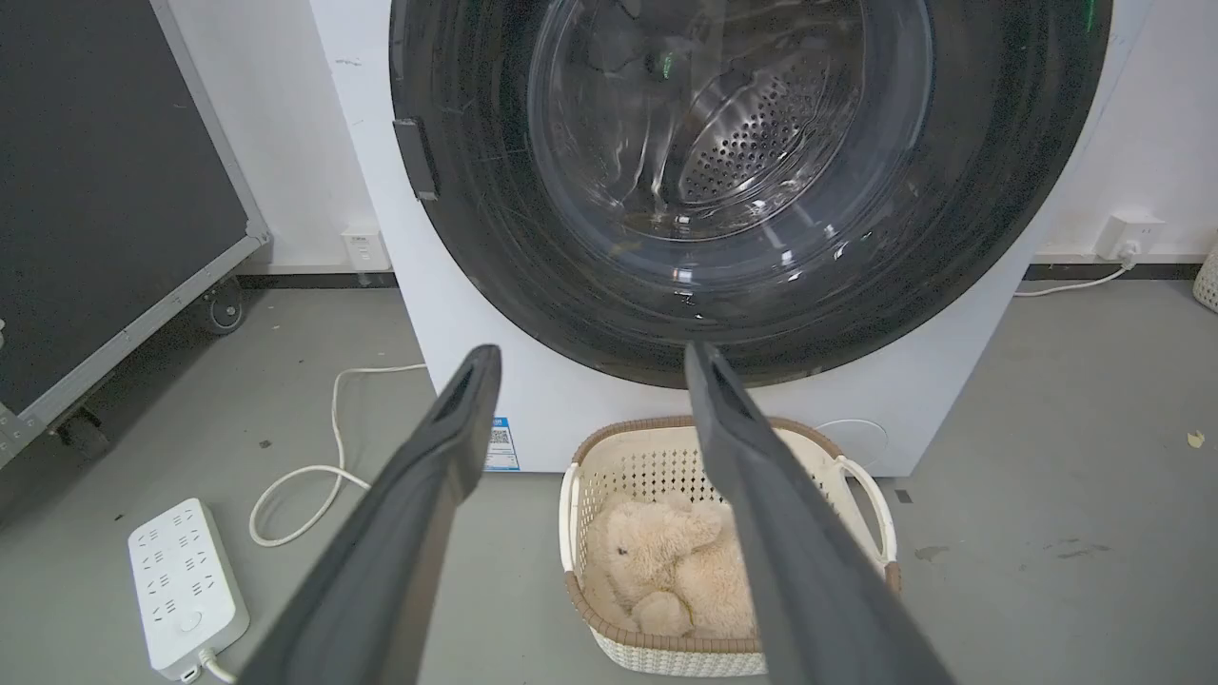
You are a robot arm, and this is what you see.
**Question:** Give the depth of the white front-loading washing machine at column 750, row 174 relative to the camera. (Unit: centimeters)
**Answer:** Approximately 42.4 cm.

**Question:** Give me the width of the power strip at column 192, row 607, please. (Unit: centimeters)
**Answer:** Approximately 11.1 cm.

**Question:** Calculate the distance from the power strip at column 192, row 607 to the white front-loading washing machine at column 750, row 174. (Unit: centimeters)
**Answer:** Approximately 78.3 cm.

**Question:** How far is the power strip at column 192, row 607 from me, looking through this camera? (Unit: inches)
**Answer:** Approximately 20.5 in.

